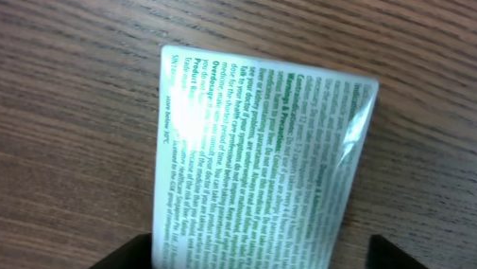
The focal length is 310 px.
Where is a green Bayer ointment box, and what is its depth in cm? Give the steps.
Pixel: (264, 119)
Edges: (156, 178), (350, 187)
Size in pixels = sqrt((350 - 156)^2 + (187 - 178)^2) = 194 px
Physical size: about 5.0 cm
Distance from the camera = focal length * physical size / size in pixels = 310 * 5.0 / 194 = 8.0 cm
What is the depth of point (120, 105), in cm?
10.2
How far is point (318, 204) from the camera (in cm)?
7.9
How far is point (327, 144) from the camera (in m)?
0.075
